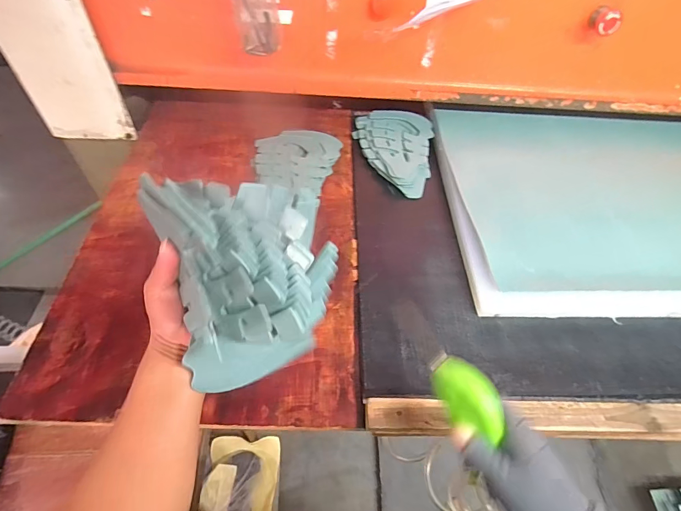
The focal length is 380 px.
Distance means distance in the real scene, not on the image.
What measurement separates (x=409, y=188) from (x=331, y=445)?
3.321 ft

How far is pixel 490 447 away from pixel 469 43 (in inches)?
25.26

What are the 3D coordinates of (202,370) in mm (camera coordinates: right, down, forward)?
(-122, 102, 337)

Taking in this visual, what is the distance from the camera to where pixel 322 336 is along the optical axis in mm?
517

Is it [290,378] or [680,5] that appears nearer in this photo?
[290,378]

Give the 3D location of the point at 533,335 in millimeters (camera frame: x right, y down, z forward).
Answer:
(267, 111, 527)

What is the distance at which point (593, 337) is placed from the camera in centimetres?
53.0

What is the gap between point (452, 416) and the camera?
0.32 m

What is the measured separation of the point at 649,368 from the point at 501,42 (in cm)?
56.0

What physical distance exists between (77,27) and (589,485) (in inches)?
63.21

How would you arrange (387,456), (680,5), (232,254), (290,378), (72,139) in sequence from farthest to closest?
(387,456)
(72,139)
(680,5)
(290,378)
(232,254)

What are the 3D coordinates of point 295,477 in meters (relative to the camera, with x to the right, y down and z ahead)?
(-0.143, 0.709, 1.214)

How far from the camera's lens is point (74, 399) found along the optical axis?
1.470 ft

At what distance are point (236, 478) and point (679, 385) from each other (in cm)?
99.4

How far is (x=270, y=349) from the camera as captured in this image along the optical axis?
377mm

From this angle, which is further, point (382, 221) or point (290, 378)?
point (382, 221)

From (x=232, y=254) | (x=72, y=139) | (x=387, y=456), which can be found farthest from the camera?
(x=387, y=456)

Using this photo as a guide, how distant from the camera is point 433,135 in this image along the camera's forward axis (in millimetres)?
742

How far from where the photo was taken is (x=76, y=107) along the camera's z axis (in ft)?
2.40

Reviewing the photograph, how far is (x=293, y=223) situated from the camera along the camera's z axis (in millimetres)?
301

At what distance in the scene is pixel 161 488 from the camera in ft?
0.98

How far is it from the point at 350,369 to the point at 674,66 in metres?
0.80

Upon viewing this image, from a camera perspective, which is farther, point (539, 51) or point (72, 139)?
point (72, 139)
